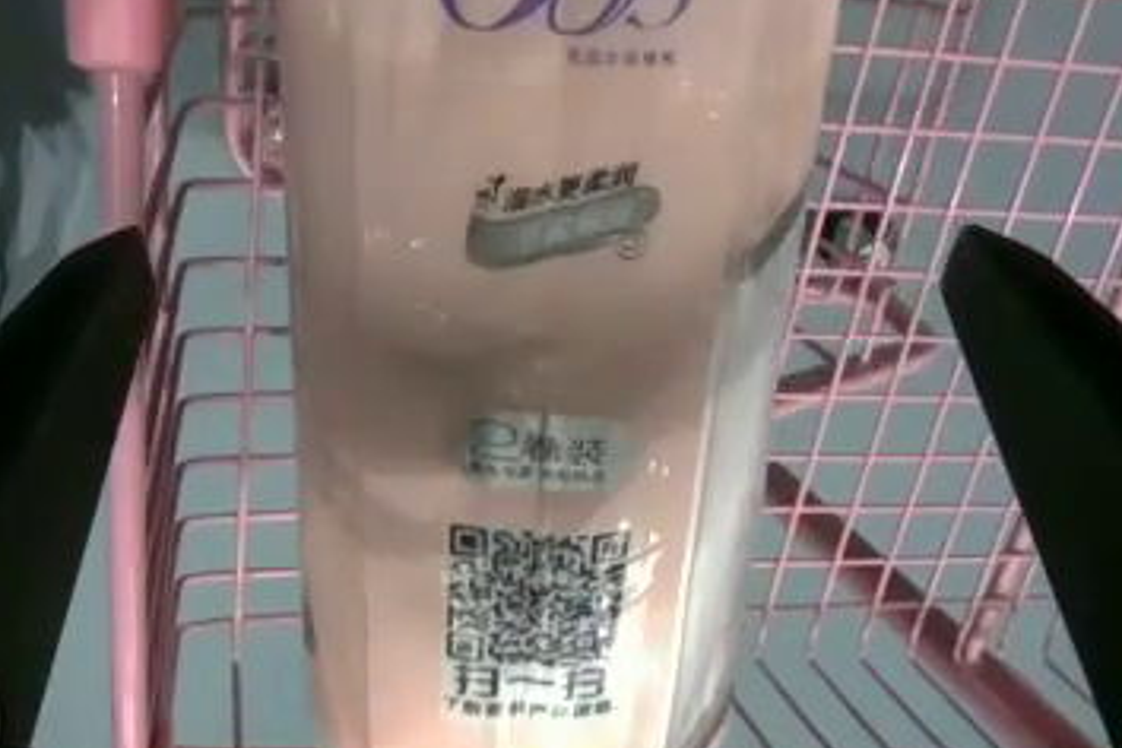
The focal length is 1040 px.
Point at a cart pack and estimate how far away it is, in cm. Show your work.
Position in the image: (530, 366)
Endpoints: (293, 285), (784, 285)
Apparent span = 784 - 293 = 491 px
Physical span ≈ 7.0 cm
Depth = focal length · physical span / apparent span = 1040 · 7.0 / 491 = 14.8 cm
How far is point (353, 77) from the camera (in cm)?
13.0
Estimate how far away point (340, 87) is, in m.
0.132
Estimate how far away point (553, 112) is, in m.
0.123
